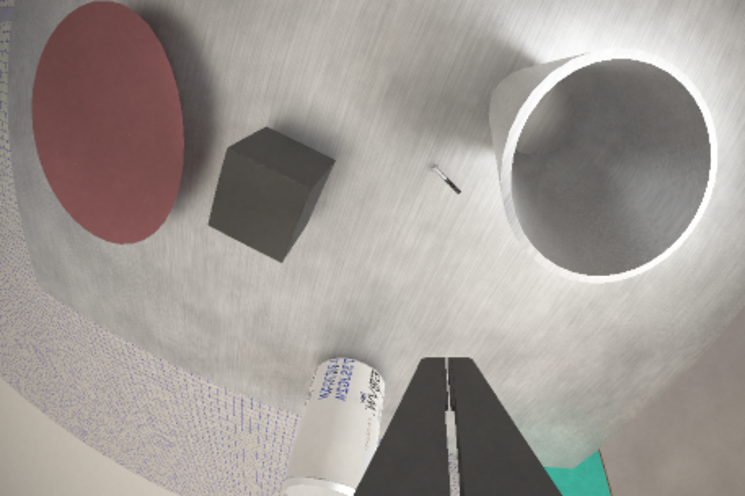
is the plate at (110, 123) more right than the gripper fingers no
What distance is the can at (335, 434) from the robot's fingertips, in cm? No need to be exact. 16cm in a straight line.
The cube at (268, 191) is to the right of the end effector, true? no
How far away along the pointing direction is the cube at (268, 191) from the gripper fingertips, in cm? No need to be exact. Looks like 8cm.
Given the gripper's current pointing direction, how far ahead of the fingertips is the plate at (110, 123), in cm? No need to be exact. About 14cm, forward only.
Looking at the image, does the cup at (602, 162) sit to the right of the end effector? yes
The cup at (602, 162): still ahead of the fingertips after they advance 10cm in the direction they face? no
